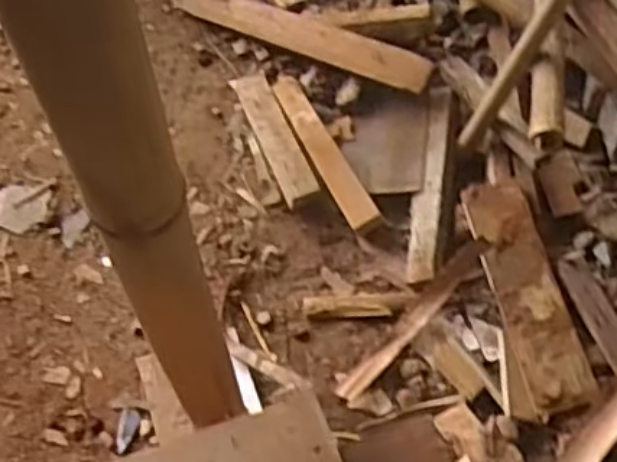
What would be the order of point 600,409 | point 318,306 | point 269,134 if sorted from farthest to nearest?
point 269,134, point 318,306, point 600,409

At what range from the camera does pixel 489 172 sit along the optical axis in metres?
1.503

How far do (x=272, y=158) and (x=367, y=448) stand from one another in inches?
42.30

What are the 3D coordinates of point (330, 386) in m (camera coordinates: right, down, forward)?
(0.035, 0.250, 1.357)

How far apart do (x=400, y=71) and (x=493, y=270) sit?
1.381ft

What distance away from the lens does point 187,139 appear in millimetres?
1634

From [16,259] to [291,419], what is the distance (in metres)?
1.134

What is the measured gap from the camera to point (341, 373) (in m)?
1.372

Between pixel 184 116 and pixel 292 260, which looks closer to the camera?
pixel 292 260

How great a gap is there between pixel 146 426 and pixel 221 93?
0.679m

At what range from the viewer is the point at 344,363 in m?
1.382

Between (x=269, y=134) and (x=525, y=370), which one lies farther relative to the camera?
(x=269, y=134)

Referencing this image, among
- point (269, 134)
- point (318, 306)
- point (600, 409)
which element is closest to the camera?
point (600, 409)

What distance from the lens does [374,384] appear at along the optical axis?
1352mm

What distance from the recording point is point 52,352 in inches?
56.41

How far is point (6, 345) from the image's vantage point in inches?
56.73

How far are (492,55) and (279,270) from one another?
63.5cm

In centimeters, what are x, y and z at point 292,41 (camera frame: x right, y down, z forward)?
(-3.1, -36.8, 163.3)

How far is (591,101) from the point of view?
1.534 m

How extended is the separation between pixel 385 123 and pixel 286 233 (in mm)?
288

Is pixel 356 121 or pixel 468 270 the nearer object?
pixel 468 270

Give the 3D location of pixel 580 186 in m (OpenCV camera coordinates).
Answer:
(0.477, -0.077, 1.477)

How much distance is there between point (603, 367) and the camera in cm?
133.2
